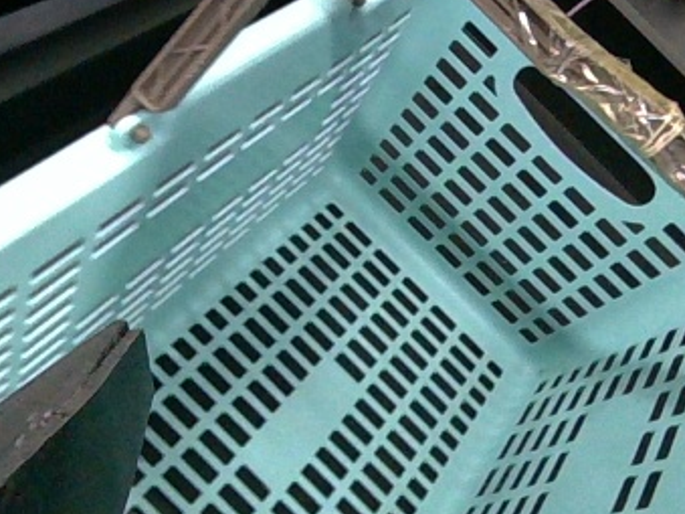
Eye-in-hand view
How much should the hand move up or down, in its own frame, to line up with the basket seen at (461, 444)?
It's 32.4 cm down.
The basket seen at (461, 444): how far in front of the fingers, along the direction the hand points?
Around 29.4 cm to go.
